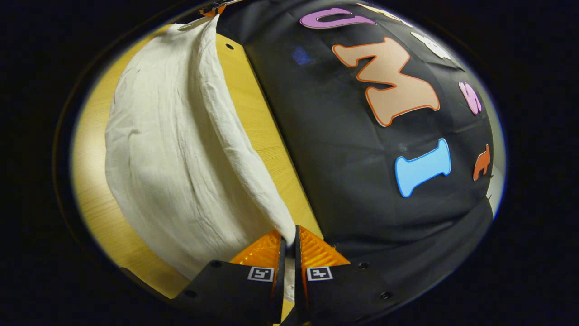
- Tell me: the point at 352,215 or the point at 261,150, which is nearer the camera?
- The point at 261,150.
- Tell me: the point at 399,124 or the point at 314,78, which is nearer the camera?
- The point at 399,124.
- Distance of the point at 371,169 from the lens?
- 42.6 cm.
